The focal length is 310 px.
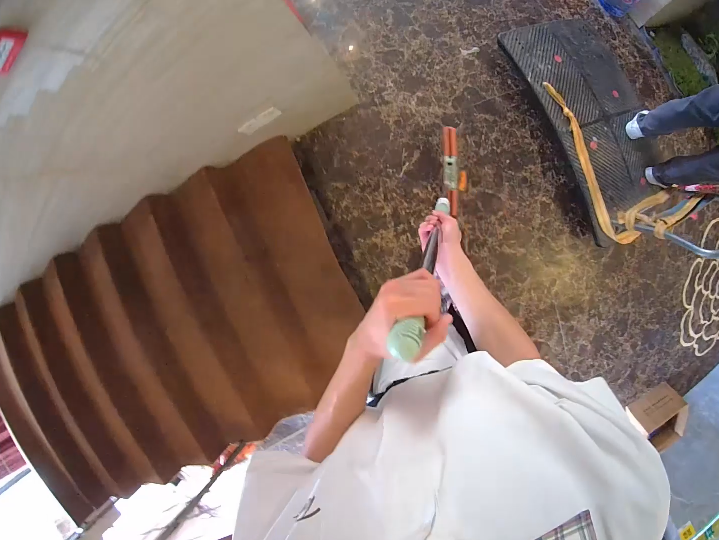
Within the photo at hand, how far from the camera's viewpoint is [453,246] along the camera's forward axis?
0.510 meters

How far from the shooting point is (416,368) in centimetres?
47.3

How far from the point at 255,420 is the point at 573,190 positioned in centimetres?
183.7

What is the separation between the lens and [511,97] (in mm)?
1117

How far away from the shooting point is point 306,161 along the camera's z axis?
1382 millimetres

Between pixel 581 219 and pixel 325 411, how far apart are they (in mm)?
1404

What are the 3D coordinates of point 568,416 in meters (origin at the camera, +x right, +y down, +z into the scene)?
(0.184, 0.123, 0.199)

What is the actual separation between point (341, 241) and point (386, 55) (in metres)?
0.946

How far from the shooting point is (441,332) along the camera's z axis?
12.66 inches

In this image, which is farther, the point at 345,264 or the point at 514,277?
the point at 345,264

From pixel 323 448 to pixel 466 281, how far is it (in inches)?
13.30

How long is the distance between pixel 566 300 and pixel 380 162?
1.094m

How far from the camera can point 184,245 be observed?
1.140 m

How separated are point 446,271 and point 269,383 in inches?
39.44

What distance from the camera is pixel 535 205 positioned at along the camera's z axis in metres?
1.202

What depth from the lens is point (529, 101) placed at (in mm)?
1107

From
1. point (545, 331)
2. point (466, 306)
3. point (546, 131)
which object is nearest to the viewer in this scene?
point (466, 306)

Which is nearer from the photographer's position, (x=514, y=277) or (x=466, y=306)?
(x=466, y=306)

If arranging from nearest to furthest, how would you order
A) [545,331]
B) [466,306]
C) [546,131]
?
[466,306] < [546,131] < [545,331]

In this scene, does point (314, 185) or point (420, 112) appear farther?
point (314, 185)

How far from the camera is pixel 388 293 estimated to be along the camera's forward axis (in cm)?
32.4

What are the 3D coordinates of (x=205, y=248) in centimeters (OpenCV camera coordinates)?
(-62.9, -9.4, 114.4)

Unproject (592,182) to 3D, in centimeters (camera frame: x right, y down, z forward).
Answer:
(95.5, -37.5, 95.1)
